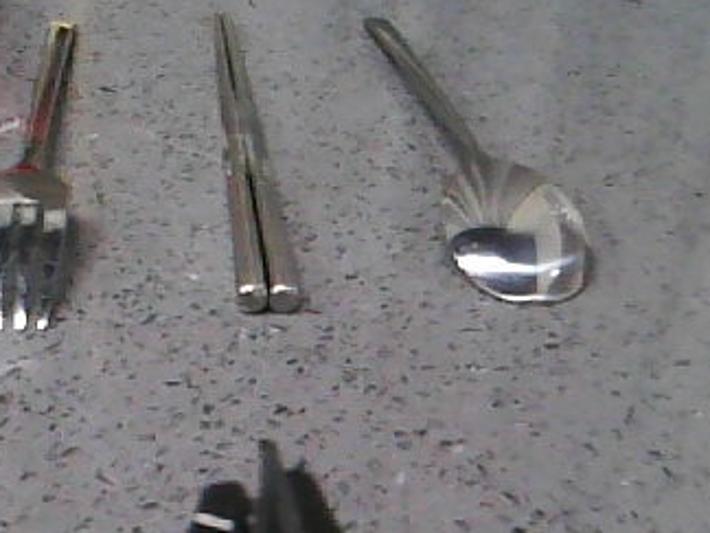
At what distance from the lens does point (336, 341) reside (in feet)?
0.790

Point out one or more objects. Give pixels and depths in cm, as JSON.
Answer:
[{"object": "chopsticks", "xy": [253, 174], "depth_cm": 29.4}, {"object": "spoon", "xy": [483, 174], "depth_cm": 29.6}, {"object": "fork", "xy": [25, 196], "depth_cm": 25.2}]

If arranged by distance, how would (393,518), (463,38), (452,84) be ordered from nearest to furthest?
(393,518)
(452,84)
(463,38)

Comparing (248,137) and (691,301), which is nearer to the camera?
(691,301)

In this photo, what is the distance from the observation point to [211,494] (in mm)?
107

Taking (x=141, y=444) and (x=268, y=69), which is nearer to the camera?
(x=141, y=444)

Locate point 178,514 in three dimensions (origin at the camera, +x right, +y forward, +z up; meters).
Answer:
(-0.032, 0.192, -0.045)

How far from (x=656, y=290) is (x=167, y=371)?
122 millimetres

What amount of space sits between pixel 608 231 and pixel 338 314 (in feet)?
0.279

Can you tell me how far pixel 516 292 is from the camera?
0.261 metres

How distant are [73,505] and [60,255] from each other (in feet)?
0.240

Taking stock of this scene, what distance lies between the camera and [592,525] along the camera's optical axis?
202mm

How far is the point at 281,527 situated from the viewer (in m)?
0.098

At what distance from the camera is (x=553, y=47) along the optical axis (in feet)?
1.327

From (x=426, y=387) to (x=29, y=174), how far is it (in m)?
0.110

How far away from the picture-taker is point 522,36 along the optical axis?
411mm

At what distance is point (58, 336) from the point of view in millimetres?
231

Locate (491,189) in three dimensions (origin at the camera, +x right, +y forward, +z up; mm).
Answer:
(36, 289, 20)
